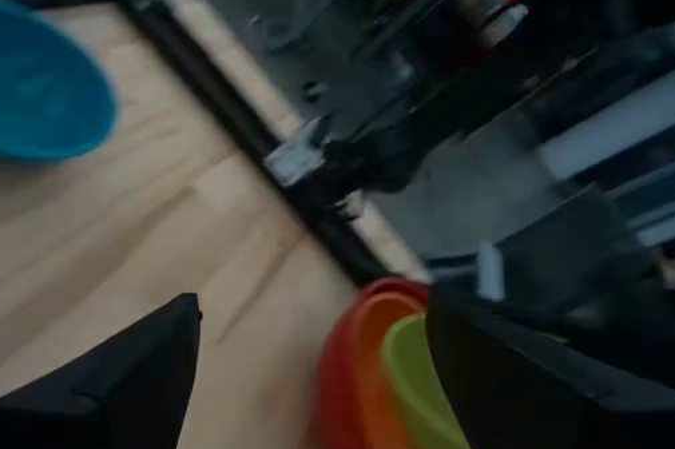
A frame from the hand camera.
Say the move that gets the fingers lined up with the blue bowl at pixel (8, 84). I need it in inches. Format: JSON Use signs: + is right and down.
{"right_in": -9.7, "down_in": -2.1}

What advance is still needed to bring the fingertips level with the blue bowl (inches)? Format: JSON
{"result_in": 11.7}

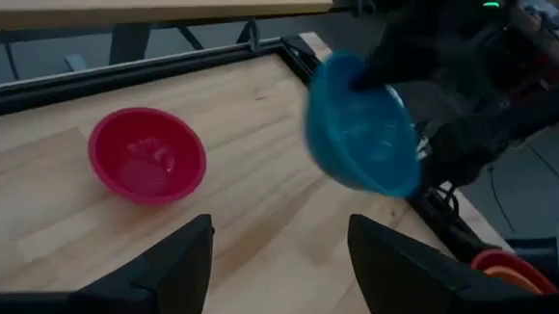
What advance is still needed to bring the fingertips level with the blue bowl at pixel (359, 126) (inches)? Format: JSON
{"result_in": 10.1}

